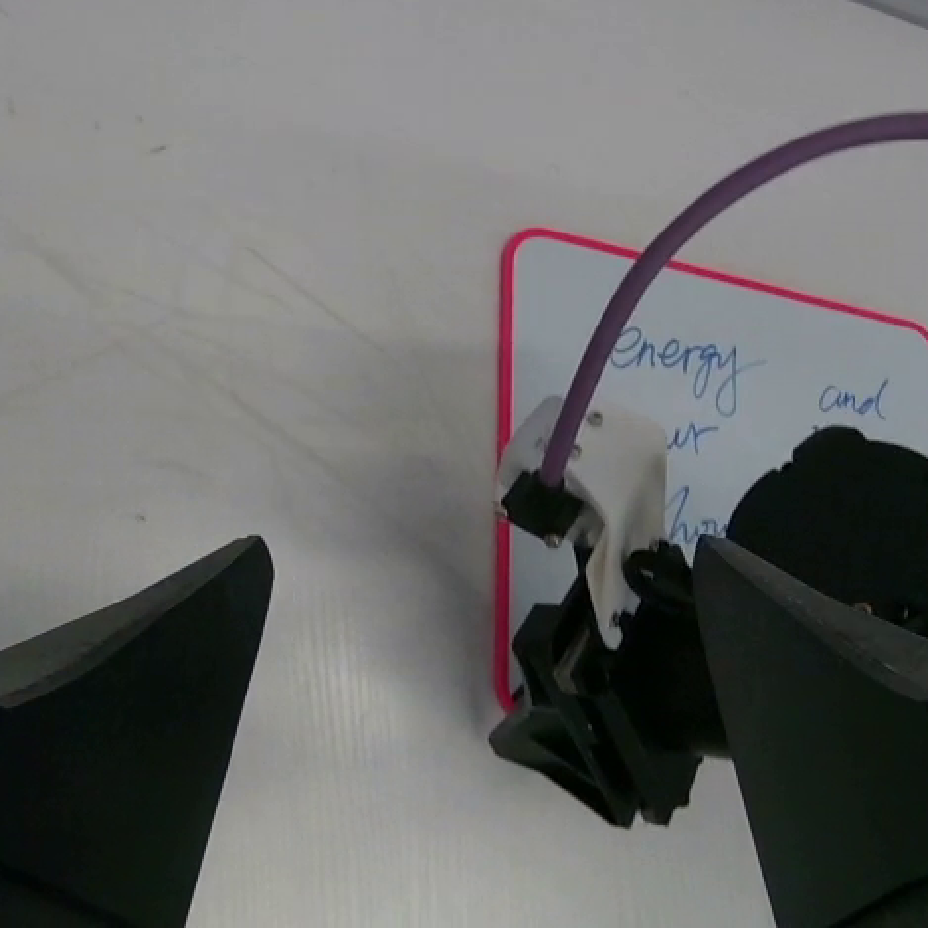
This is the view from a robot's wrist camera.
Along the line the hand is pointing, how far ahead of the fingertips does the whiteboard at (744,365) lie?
Along the gripper's pointing direction, the whiteboard lies ahead of the fingertips by 27.5 centimeters.

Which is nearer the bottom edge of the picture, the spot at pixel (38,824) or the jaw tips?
The spot at pixel (38,824) is nearer the bottom of the picture than the jaw tips.

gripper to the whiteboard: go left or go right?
In this image, the whiteboard sits on the gripper's right.

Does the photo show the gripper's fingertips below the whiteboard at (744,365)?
Yes.

